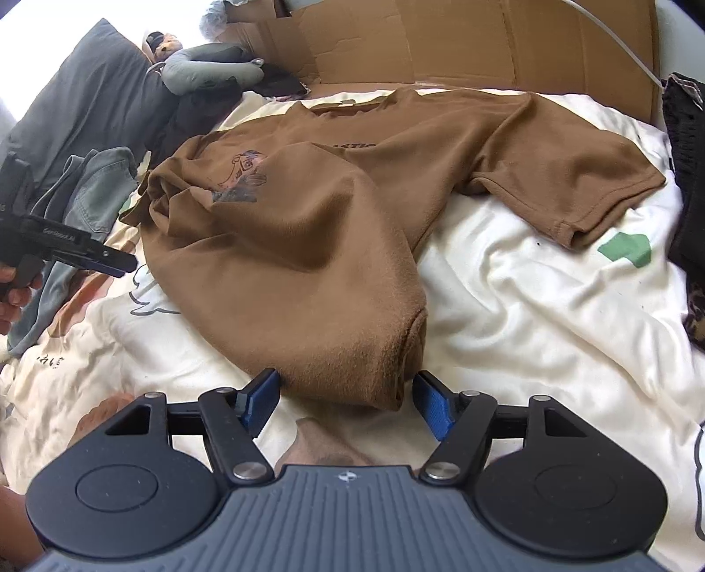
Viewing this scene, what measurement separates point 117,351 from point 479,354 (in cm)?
34.0

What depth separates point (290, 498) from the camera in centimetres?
4.9

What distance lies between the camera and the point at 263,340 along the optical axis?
0.579 ft

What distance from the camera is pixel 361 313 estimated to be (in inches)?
6.15

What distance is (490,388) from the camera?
163 millimetres

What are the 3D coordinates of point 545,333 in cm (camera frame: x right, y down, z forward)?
(11.6, 2.0, 17.4)

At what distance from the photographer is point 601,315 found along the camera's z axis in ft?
0.518

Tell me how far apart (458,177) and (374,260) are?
0.145 metres

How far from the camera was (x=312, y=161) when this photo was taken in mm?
256

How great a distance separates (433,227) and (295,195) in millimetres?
109

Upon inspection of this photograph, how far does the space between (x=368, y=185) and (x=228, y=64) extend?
68.3 centimetres

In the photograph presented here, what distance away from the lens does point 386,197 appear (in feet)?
0.908

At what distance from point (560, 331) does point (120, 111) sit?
946 millimetres

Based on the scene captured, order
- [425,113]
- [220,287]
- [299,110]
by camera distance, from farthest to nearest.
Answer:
[299,110] → [425,113] → [220,287]

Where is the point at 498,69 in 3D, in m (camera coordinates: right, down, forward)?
(0.233, -0.373, 0.394)

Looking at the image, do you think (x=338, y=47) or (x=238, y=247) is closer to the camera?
(x=238, y=247)

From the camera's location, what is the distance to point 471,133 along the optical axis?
270 mm

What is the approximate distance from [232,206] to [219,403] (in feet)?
0.634

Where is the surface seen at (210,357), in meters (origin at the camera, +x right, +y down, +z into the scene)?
(-0.107, 0.042, 0.230)

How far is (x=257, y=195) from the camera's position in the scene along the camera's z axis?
0.799 feet

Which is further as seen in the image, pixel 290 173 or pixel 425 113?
pixel 425 113

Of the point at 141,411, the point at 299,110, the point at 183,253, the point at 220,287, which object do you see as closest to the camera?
the point at 141,411
